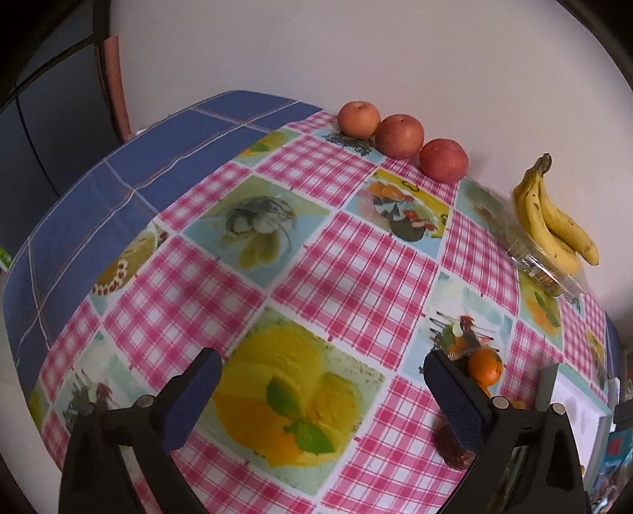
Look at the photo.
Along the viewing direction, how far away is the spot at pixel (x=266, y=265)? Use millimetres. Close to 218 millimetres.
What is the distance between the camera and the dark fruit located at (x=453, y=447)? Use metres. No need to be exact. The depth is 0.13 metres.
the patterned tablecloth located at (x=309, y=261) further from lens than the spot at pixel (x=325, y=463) yes
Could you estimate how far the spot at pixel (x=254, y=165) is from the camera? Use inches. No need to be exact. Estimated at 11 inches.
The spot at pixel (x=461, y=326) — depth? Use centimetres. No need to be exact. I'd estimate 21 centimetres.
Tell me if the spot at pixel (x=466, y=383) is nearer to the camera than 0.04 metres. no
